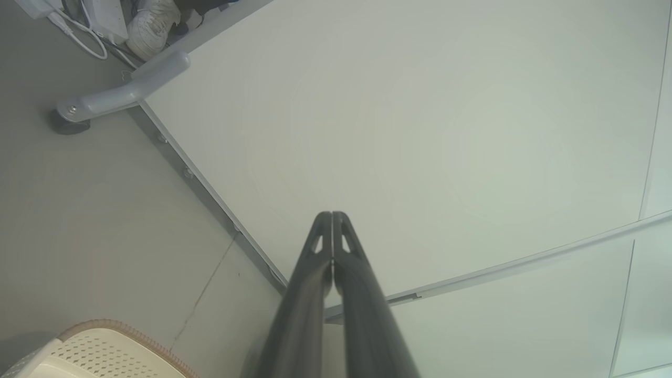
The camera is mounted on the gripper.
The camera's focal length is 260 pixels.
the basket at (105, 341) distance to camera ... 13.7in
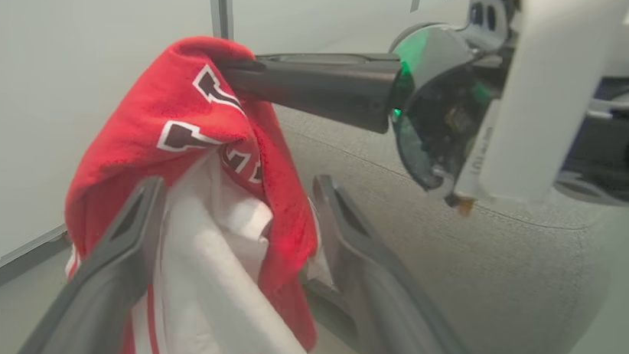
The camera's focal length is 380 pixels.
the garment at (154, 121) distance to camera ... 4.8in
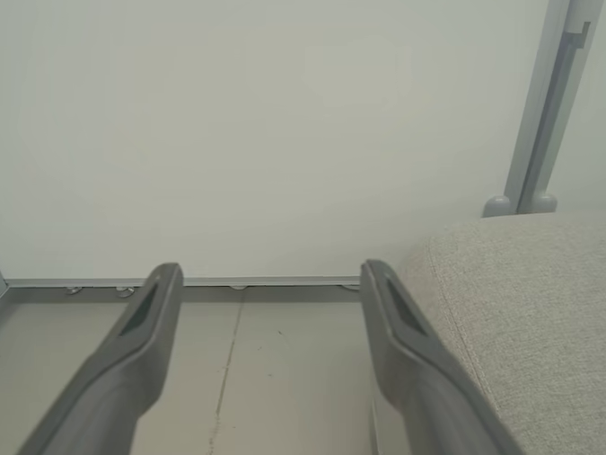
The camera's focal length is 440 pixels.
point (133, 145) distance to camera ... 27.6in
